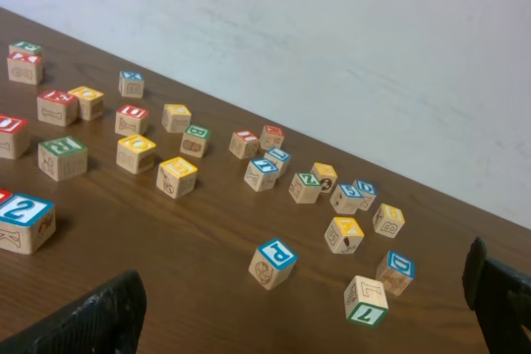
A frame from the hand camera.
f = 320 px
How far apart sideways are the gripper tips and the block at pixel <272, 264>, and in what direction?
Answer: 2.4 cm left
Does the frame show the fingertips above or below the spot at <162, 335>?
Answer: above
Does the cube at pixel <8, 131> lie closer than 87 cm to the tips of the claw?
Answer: yes
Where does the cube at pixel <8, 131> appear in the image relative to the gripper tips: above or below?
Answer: above
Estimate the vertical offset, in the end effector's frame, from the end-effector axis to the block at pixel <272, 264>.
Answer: 11.7 cm down
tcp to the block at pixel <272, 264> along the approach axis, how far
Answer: about 15.3 cm
